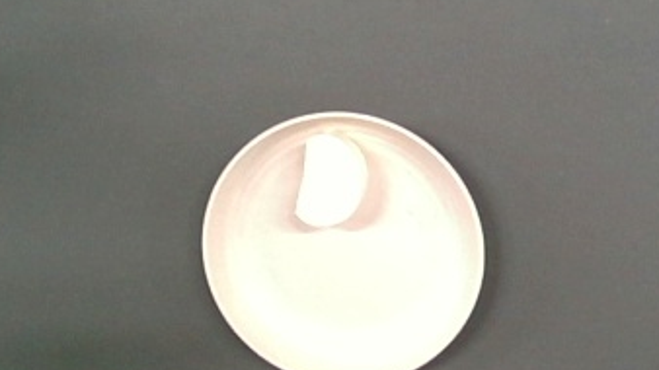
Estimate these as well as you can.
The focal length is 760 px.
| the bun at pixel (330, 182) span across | 1.7 inches |
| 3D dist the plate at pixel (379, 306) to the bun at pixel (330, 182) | 4.4 inches |
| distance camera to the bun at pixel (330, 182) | 19.4 inches |
